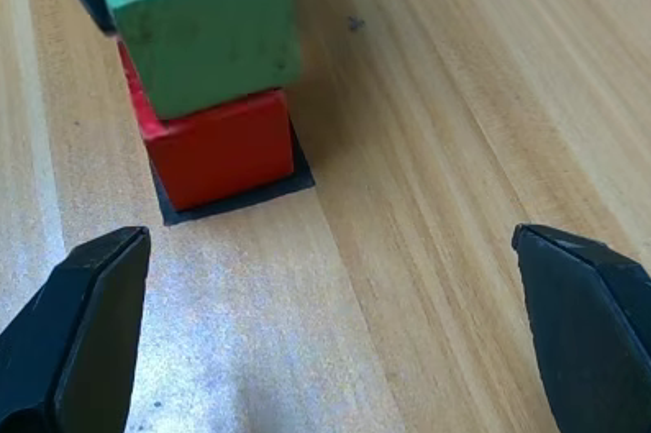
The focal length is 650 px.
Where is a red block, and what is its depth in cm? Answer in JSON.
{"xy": [220, 151], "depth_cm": 18.3}
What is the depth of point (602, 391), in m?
0.091
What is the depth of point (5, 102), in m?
0.229
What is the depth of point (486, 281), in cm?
18.4
